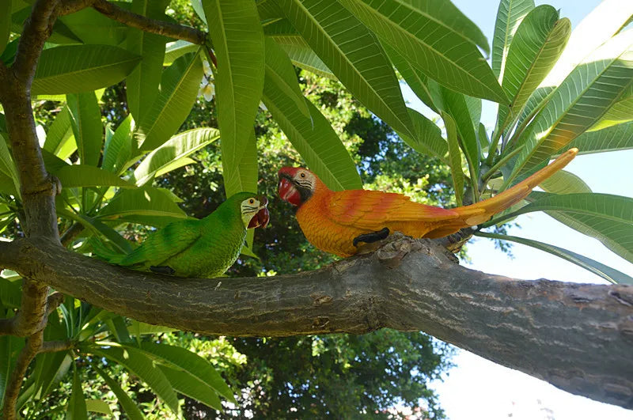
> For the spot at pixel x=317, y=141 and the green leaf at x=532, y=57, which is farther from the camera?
the spot at pixel x=317, y=141
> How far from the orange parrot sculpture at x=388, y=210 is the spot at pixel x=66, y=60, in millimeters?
about 648 millimeters
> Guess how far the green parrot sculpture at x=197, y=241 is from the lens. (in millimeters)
about 1096 millimeters
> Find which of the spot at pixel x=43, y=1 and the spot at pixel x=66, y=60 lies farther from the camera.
the spot at pixel x=66, y=60
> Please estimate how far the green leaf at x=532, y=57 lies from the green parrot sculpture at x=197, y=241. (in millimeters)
about 540 millimeters
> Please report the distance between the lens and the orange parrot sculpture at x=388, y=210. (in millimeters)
about 989 millimeters
